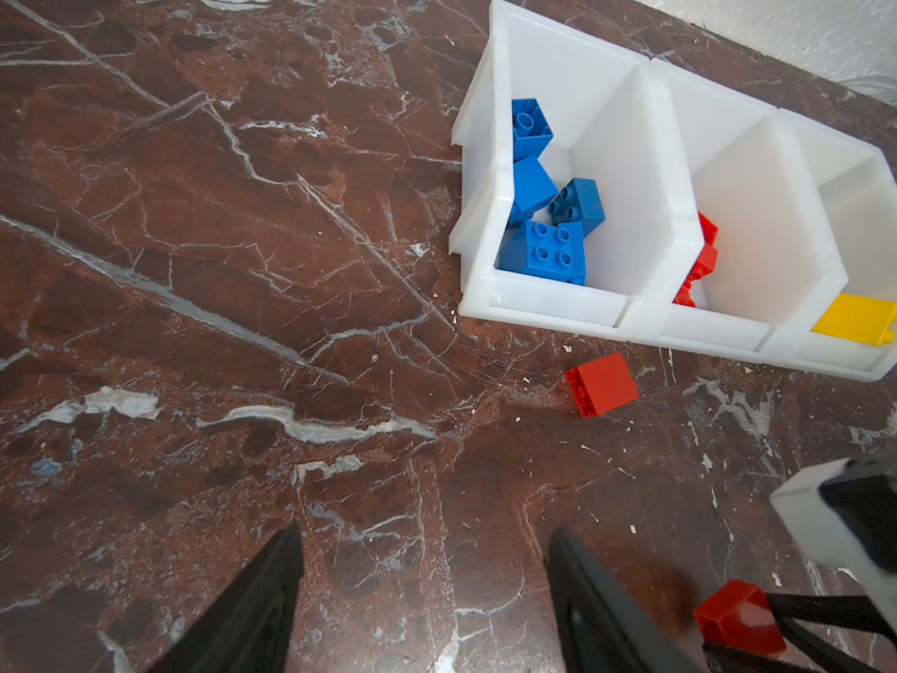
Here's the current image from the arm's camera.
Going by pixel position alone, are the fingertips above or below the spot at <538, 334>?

below

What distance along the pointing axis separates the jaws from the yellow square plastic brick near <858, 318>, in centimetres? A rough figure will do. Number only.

20

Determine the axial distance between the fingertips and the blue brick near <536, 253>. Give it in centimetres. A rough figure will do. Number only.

16

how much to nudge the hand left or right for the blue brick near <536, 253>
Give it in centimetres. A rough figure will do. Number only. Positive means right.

7

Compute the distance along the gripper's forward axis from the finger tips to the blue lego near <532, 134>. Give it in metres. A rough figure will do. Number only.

0.25

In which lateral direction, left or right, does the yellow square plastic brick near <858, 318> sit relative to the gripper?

right

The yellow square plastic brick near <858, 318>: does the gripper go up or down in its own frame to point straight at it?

down

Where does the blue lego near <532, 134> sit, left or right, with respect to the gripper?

right

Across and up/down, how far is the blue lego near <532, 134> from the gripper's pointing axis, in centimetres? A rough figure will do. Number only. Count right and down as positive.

(8, -9)

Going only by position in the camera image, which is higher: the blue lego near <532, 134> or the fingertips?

the blue lego near <532, 134>

